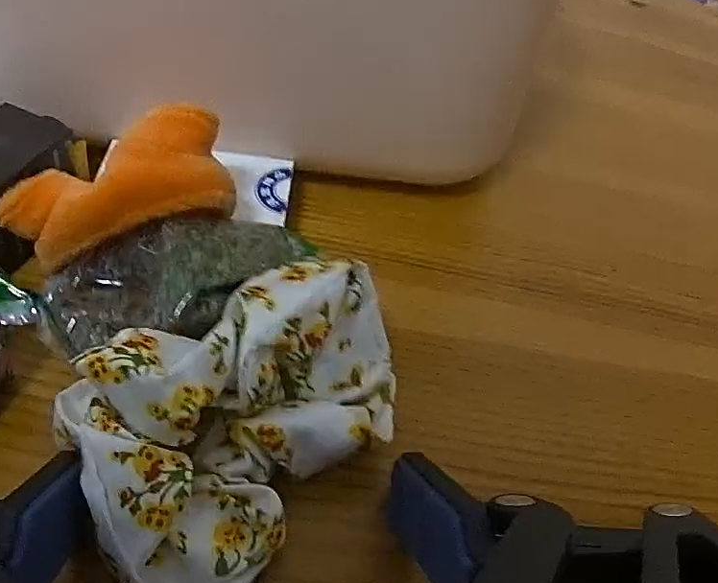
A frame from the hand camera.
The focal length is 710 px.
- I want to know how far the floral cloth @ (245, 424) is from the camera. Answer in a sentence.
- The distance between the camera and the floral cloth @ (245, 424) comes out to 0.15 meters.
- Can you tell how far the point at (352, 408) is from the camera? Answer in a sentence.
- The estimated depth of the point at (352, 408) from the camera is 0.16 meters.
- Range to the point at (595, 89)? Answer in a sentence.
- In this image, the depth of the point at (595, 89) is roughly 0.31 meters.
- What depth does the camera see the point at (616, 280) at? Answer in a sentence.
- The distance from the camera to the point at (616, 280) is 0.23 meters.
- Where along the depth axis is the point at (439, 491), counting from the camera? Answer in a sentence.
- The range from the camera to the point at (439, 491) is 0.12 meters.
